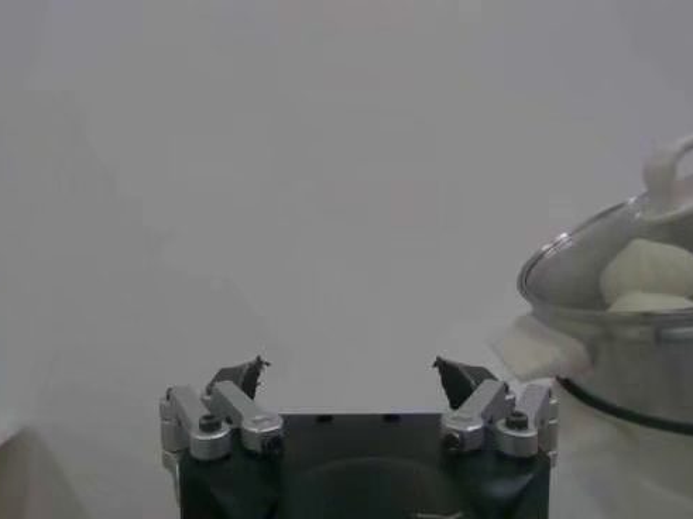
What distance is pixel 345,41 from the camera at (m)? Answer: 0.621 m.
Please verify whether the lens is less than 0.5 m from pixel 652,120. True or false? Answer: false
For this image, determine the depth of pixel 267,495. Use m. Answer: The camera is 0.130 m from pixel 267,495.
Depth of pixel 429,31 from the viewer (m)? Answer: It's 0.627 m away.
Work out how far pixel 212,45 is from the camera's viewpoint. Use m. Answer: Approximately 0.610 m.
Depth of pixel 494,219 from the viewer (m)? Answer: It's 0.672 m away.
How far does pixel 366,120 lie from the point of view of this shot (m)? Answer: Its depth is about 0.638 m.
